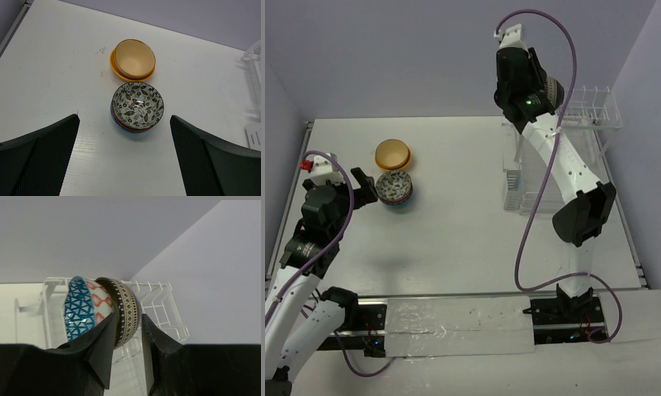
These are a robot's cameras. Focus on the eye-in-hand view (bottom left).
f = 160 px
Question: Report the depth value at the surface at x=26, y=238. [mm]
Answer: about 309 mm

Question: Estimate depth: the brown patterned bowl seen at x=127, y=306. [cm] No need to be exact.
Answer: about 22 cm

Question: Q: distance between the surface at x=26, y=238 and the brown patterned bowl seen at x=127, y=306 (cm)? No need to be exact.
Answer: about 25 cm

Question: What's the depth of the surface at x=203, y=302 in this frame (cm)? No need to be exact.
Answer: about 47 cm

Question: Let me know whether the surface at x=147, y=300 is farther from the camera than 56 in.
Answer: no

